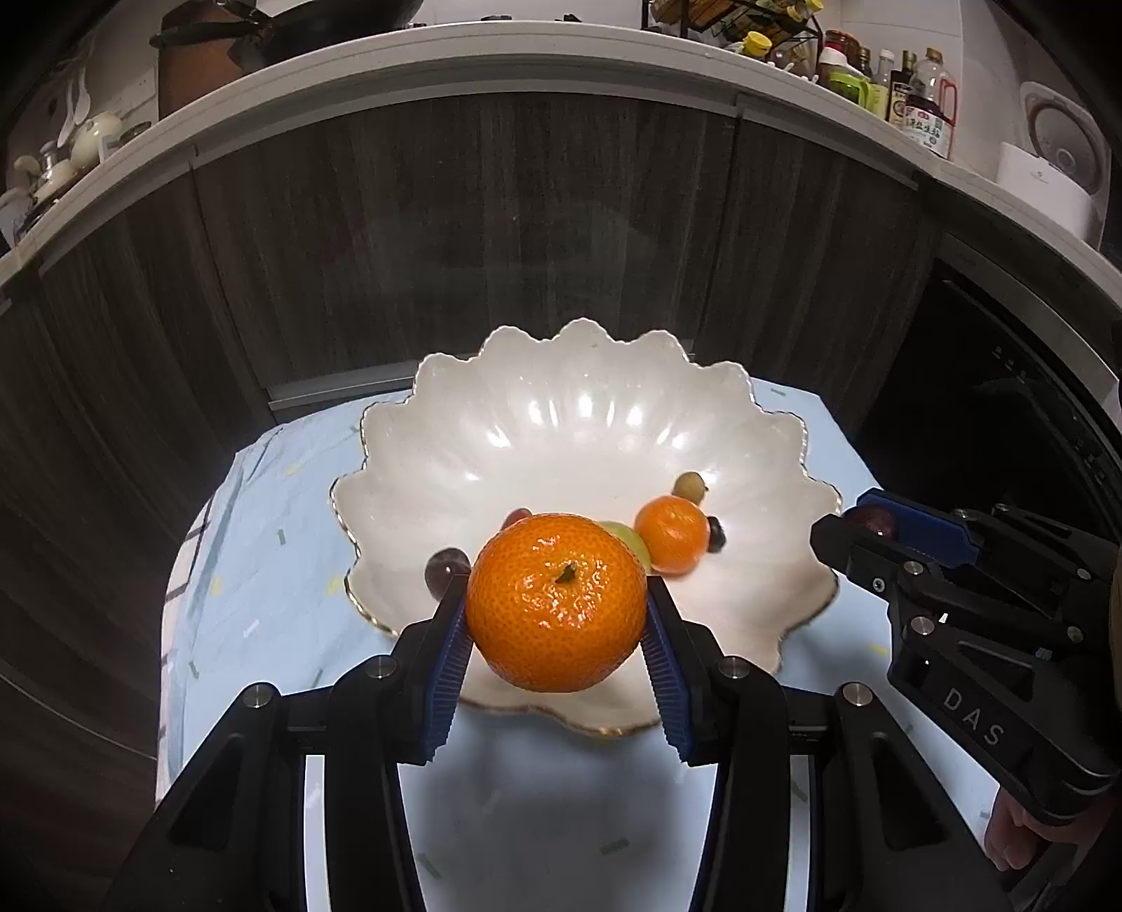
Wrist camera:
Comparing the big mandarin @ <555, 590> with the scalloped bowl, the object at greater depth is the scalloped bowl.
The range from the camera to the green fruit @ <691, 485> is 0.276 m.
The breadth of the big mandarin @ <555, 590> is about 0.044 m.
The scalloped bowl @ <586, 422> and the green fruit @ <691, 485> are 0.097 m apart.
